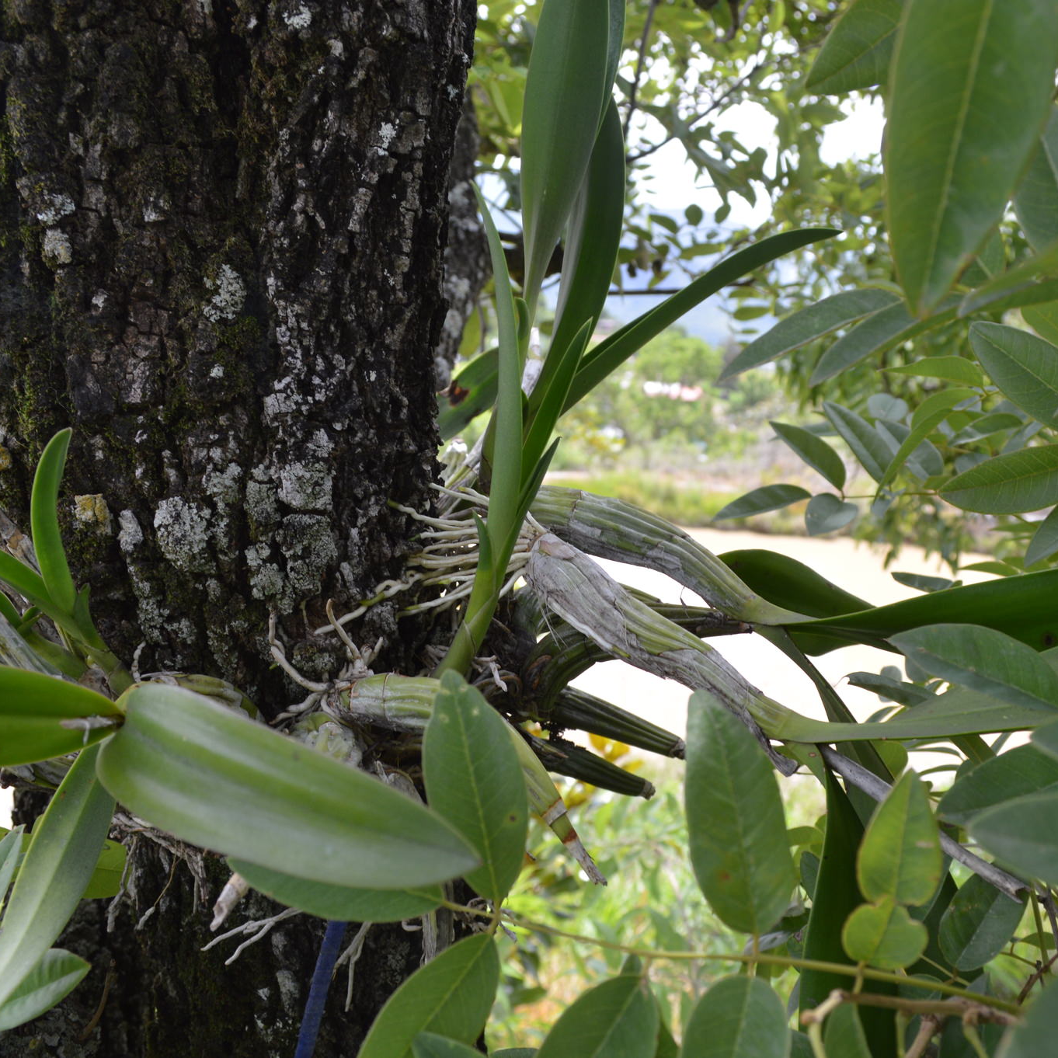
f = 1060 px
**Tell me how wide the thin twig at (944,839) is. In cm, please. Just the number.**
0.6

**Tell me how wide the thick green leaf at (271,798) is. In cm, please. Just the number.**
4.8

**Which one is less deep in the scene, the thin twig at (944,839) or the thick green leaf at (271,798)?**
thick green leaf

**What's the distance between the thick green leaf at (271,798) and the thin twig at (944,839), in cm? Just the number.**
31.3

